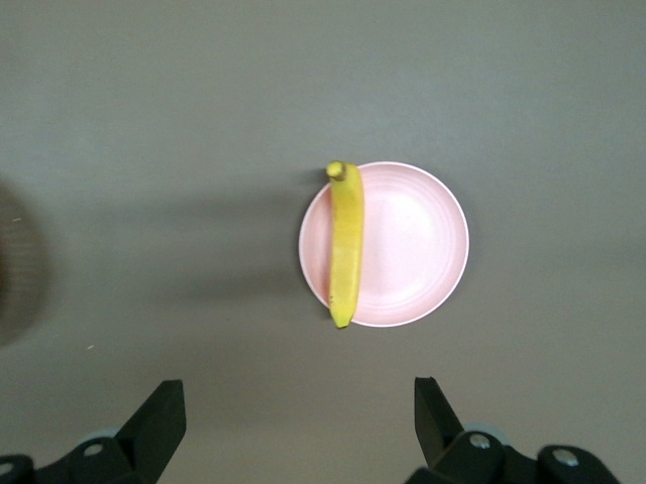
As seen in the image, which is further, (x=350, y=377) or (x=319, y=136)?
(x=350, y=377)

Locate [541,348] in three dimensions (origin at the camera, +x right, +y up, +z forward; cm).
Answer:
(28.2, -13.7, 50.6)

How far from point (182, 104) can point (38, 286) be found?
0.304m

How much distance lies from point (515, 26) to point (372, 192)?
24.1 centimetres

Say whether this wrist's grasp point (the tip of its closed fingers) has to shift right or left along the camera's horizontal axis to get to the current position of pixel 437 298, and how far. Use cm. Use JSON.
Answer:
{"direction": "right", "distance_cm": 14.7}

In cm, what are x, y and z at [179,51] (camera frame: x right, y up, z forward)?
(-16.7, 22.0, 44.3)

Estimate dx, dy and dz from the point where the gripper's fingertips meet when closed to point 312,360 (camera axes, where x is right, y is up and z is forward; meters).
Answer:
(-0.007, -0.095, 0.351)

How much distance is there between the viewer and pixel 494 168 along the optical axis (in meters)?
0.462

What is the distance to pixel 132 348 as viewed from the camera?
1.694 feet

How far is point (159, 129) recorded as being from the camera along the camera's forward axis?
0.461 metres

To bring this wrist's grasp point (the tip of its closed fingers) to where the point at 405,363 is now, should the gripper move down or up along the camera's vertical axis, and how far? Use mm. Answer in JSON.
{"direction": "down", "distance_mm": 98}

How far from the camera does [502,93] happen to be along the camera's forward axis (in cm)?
44.6

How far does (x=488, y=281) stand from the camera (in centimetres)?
49.0

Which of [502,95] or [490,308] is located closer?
[502,95]

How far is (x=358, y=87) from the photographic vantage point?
44.8cm

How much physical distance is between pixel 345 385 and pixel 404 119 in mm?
348

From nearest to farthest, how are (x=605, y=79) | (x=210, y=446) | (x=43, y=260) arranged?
1. (x=605, y=79)
2. (x=43, y=260)
3. (x=210, y=446)

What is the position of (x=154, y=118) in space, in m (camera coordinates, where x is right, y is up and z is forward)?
(-0.201, 0.148, 0.458)

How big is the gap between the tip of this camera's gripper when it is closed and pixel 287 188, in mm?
335

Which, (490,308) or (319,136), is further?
(490,308)

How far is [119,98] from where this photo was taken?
454 mm

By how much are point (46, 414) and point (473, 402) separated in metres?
0.588

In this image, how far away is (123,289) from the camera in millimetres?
501

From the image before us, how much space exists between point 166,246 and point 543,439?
1.860ft

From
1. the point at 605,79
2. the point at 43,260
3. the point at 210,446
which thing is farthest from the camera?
the point at 210,446

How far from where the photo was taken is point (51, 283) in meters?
0.501

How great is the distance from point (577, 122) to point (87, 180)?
0.589 metres
